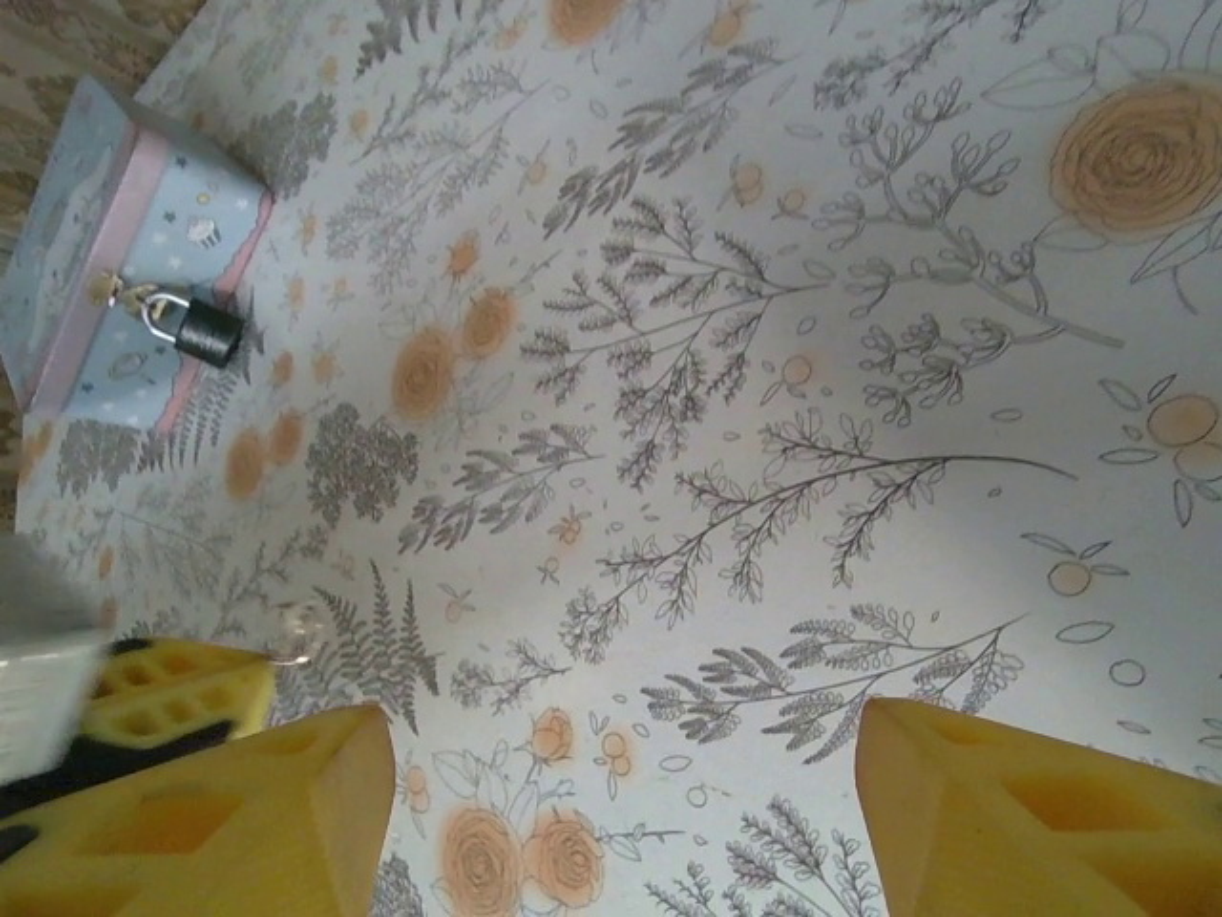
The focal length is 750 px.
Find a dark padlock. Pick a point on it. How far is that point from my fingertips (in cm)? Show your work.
Where the fingertips would meet: at (626, 742), depth ≈ 9.3 cm
Dark padlock: at (205, 335), depth ≈ 41.7 cm
Forward = object depth - fingertip depth = 41.7 - 9.3 = 32.4 cm
Right of the fingertips ≈ -23.3 cm
Down from the fingertips ≈ -10.5 cm
Straight-line distance = √(forward² + right² + down²) = √(32.4² + (-23.3)² + (-10.5)²) = 41.3 cm
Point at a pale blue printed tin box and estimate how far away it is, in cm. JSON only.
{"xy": [142, 201], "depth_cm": 38.7}
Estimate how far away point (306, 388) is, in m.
0.38
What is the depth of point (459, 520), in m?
0.30
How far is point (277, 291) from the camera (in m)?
0.41
